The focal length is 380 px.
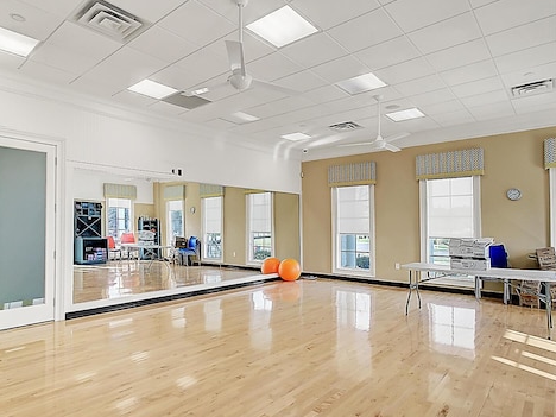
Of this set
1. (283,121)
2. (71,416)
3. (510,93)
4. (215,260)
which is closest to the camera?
(71,416)

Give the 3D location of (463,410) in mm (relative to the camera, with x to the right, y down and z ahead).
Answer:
(1283, 1400, 2632)

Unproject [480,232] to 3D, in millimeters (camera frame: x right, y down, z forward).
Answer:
(3655, 438, 6998)

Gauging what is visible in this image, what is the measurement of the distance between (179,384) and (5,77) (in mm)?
4182

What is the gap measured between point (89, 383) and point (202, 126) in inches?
196

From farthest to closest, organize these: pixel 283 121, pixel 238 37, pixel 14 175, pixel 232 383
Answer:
pixel 283 121
pixel 14 175
pixel 238 37
pixel 232 383

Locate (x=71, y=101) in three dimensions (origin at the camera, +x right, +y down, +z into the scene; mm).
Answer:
(-2848, -1470, 5158)

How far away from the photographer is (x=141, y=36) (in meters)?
3.74

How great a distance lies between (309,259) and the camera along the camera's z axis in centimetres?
930

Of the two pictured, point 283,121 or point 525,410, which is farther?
point 283,121

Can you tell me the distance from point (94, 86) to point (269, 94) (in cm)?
235

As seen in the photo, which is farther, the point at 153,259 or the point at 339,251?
the point at 153,259

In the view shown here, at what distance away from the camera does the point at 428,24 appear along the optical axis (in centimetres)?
364

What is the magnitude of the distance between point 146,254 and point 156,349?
9295 millimetres

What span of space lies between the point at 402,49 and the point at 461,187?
404cm

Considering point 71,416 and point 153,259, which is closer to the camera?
point 71,416

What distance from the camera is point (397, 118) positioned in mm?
6719

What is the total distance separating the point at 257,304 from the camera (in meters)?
6.12

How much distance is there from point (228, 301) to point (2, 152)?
387cm

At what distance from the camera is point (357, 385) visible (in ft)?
9.86

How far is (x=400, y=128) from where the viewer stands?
7.39 m

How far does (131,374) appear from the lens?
10.4ft

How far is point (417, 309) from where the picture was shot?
5809 mm
